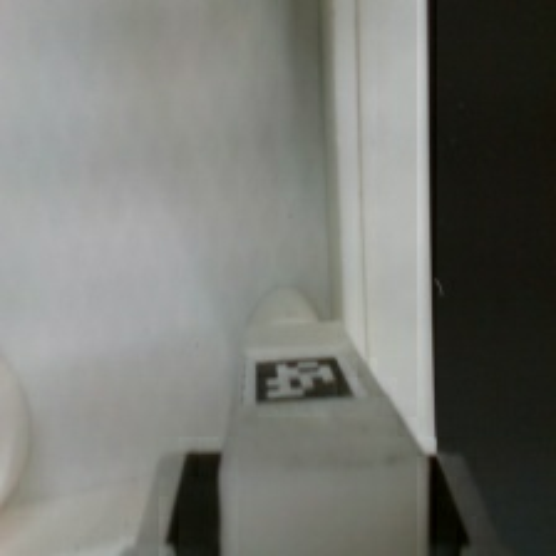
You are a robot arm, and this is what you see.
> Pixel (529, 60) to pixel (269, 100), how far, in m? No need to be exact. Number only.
0.10
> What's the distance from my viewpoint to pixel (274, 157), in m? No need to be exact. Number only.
0.15
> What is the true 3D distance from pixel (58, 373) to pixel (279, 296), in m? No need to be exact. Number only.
0.09
